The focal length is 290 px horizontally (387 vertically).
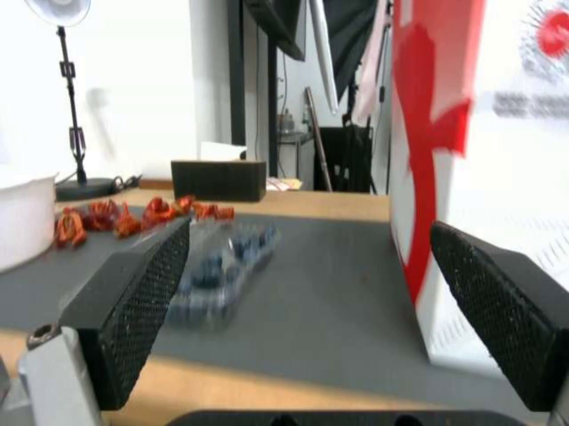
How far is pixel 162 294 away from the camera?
0.097 meters

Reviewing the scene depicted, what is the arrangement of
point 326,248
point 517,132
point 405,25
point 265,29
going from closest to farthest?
point 517,132 < point 405,25 < point 326,248 < point 265,29

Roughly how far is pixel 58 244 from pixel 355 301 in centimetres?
46.4

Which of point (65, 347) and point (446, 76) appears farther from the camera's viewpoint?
point (446, 76)

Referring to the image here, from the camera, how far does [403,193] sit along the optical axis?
314mm

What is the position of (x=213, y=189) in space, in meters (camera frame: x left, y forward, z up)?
(0.181, 0.718, 0.049)

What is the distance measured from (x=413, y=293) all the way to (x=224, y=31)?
982 mm

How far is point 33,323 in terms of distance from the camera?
0.284m

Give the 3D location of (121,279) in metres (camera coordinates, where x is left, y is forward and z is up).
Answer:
(0.047, 0.082, -0.014)

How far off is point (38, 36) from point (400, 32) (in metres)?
1.096

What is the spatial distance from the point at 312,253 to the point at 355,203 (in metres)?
0.294

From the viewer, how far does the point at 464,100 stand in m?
0.193

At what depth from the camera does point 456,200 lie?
211 millimetres

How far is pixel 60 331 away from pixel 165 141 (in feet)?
3.025

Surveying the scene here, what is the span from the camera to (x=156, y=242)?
0.317 ft

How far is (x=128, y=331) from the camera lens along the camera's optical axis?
3.04 inches

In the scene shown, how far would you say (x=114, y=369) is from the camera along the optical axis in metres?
0.072

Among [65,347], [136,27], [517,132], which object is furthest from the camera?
[136,27]

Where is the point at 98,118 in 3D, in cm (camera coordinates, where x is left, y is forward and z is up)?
(61.4, 93.5, 24.3)

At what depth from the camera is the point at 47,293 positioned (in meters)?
0.332

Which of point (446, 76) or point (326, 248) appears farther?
point (326, 248)

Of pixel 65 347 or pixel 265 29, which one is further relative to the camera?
pixel 265 29

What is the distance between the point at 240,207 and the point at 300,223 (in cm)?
16.7
